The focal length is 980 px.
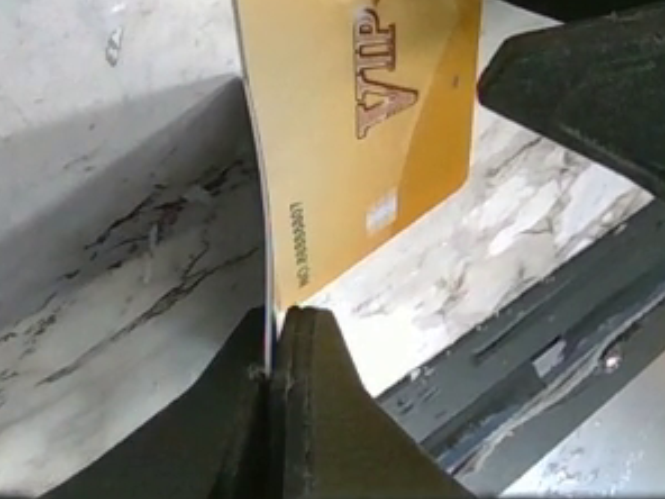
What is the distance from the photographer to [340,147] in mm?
177

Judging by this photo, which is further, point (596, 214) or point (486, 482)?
point (486, 482)

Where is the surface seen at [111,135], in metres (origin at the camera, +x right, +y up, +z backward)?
(-0.032, 0.016, -0.138)

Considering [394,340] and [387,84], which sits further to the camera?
[394,340]

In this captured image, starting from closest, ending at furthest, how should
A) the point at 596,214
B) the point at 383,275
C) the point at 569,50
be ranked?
the point at 569,50 → the point at 383,275 → the point at 596,214

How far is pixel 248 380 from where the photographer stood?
0.109 metres

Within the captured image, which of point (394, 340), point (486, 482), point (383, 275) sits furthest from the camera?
point (486, 482)

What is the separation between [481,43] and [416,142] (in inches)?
0.91

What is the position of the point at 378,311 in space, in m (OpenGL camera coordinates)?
(0.011, -0.014, -0.227)

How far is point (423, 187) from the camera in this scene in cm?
20.6

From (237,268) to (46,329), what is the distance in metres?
0.039

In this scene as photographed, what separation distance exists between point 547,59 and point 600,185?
0.462 feet

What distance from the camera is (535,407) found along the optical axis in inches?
13.68

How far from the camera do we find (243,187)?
0.543 feet

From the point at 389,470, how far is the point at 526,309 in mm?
216

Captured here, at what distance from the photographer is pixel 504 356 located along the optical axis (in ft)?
0.994

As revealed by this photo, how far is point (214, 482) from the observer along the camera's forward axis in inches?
3.23

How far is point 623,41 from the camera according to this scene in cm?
14.0

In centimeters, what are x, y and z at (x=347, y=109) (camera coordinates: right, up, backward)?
(0.3, 2.5, -17.2)

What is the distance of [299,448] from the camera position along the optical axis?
9.1cm

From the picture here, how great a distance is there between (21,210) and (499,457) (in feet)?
0.838
